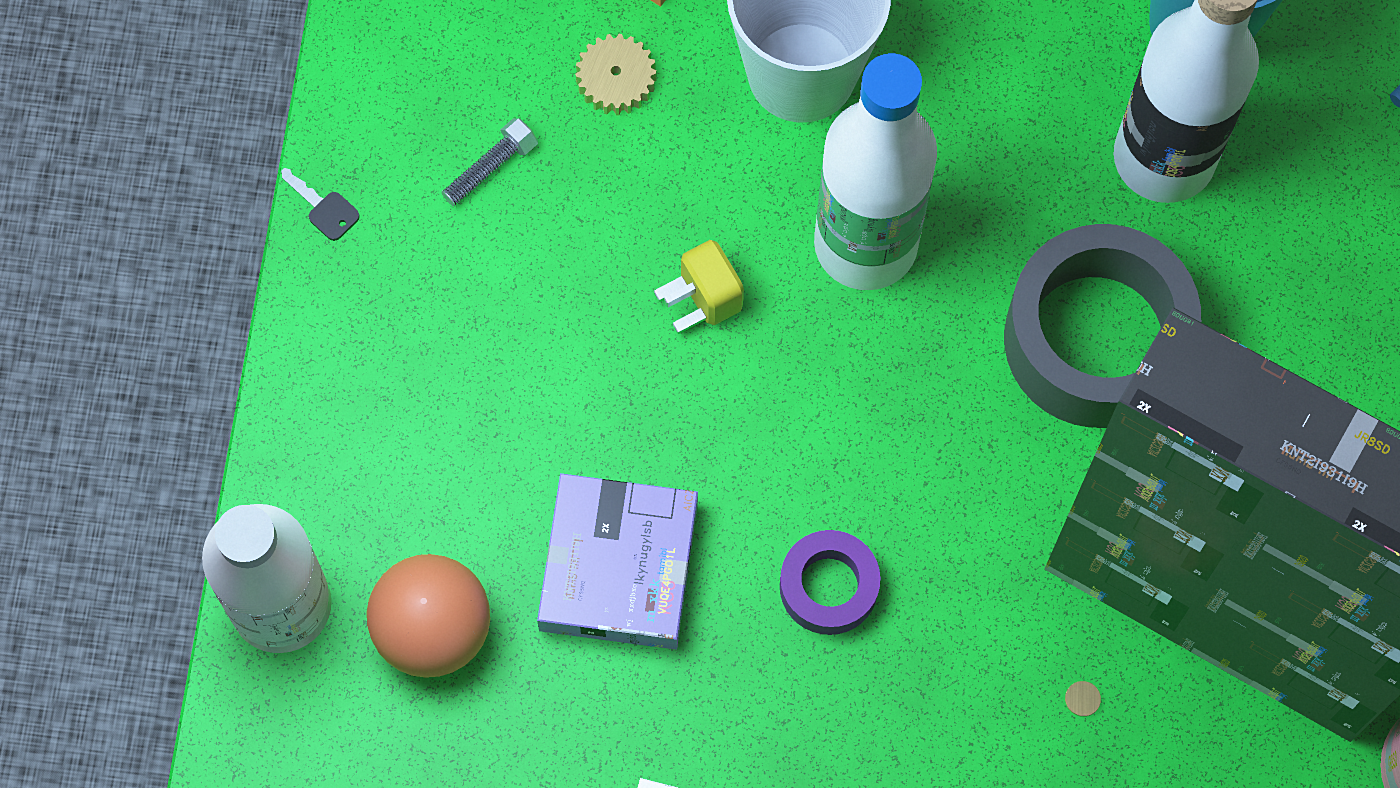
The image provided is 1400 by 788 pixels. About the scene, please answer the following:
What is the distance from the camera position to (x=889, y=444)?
5.759ft

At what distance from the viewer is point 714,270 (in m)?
1.743

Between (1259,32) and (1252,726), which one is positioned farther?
(1259,32)

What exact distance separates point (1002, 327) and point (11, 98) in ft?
4.159

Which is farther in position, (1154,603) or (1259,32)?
(1259,32)

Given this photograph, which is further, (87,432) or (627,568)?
(87,432)

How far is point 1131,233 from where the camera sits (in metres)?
1.743

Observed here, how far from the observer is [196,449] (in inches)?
104.53

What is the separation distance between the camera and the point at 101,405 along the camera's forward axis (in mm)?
2666

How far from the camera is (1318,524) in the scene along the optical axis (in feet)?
4.711

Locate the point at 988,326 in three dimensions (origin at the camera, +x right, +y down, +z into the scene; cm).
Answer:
(16.4, -3.8, 177.7)

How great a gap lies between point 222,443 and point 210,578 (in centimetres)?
105.0

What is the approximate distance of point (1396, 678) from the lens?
1.568 m

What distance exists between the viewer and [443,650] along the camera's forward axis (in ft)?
5.456

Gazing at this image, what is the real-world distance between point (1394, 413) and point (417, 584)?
559 millimetres

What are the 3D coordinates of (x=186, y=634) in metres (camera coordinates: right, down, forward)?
(-0.429, 0.201, 2.606)

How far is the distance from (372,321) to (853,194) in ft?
0.990
